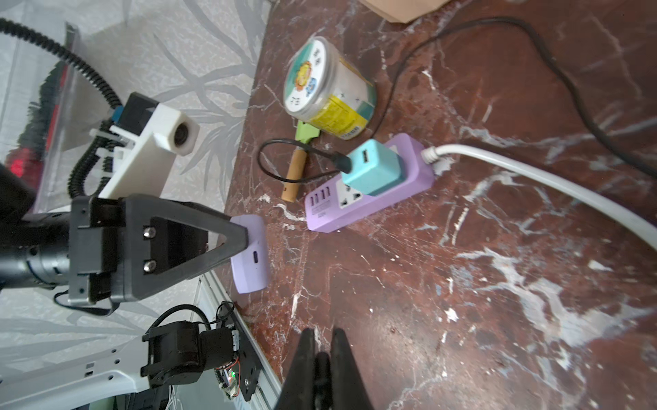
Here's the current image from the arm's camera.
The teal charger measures 49 mm across.
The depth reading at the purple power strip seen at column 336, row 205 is 275 mm.
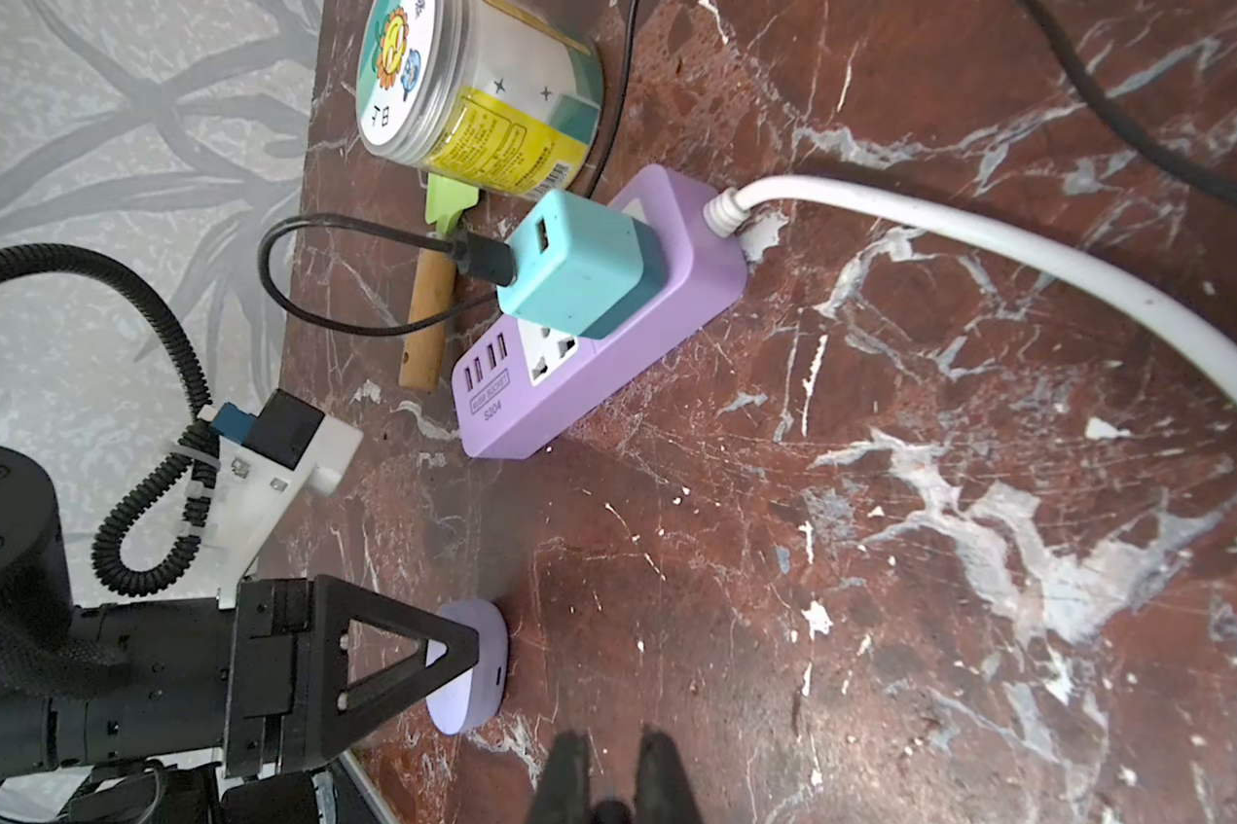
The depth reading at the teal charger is 208 mm.
